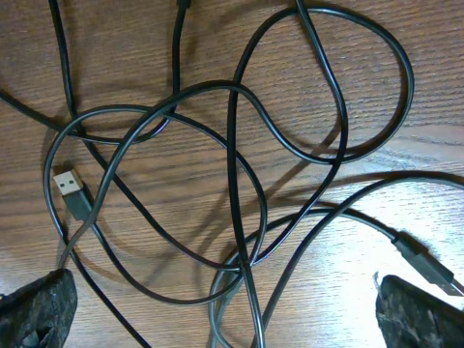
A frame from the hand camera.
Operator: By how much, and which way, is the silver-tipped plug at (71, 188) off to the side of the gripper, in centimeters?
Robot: left: 9.1 cm
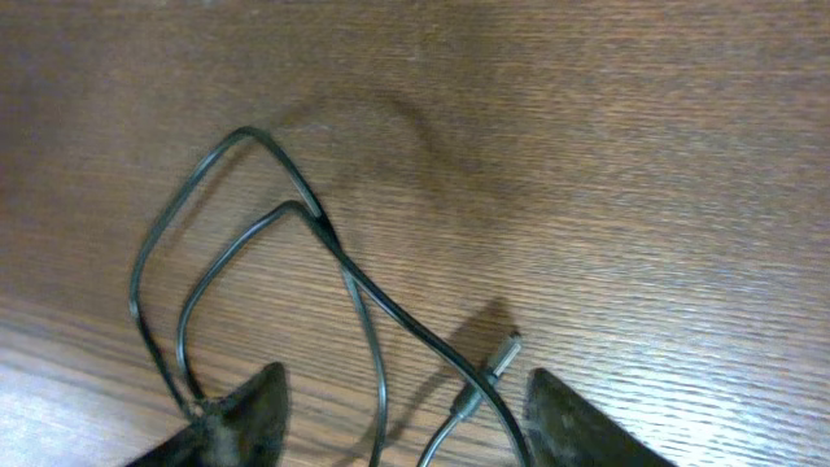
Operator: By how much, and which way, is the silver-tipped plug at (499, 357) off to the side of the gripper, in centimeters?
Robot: right: 3.0 cm
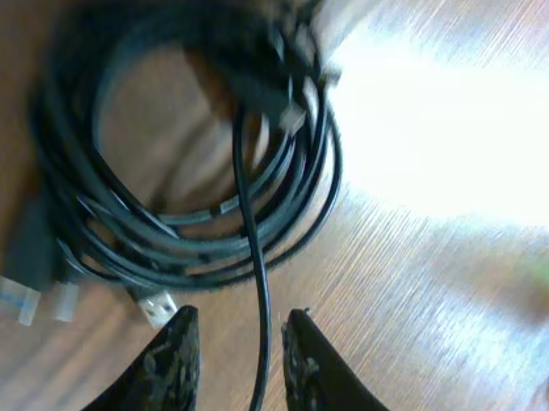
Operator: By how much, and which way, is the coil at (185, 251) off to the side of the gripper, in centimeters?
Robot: left: 2.3 cm
